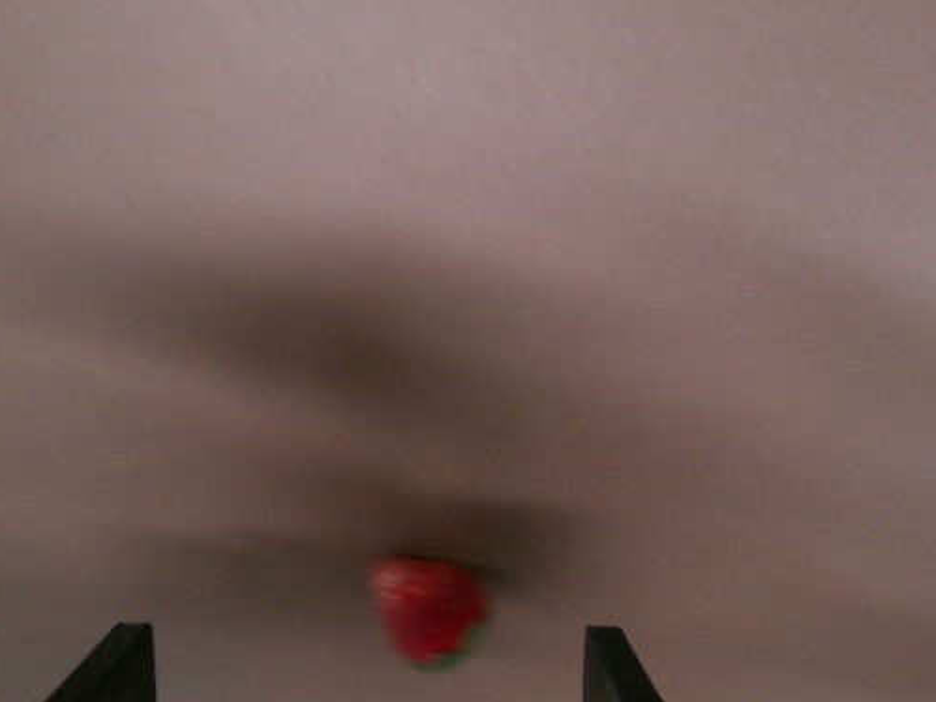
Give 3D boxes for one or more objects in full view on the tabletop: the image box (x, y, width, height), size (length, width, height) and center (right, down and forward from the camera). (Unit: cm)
red strawberry: [370, 556, 118, 112]; [3.2, 2.9, 2.2]; [-1.0, 7.3, 21.4] cm

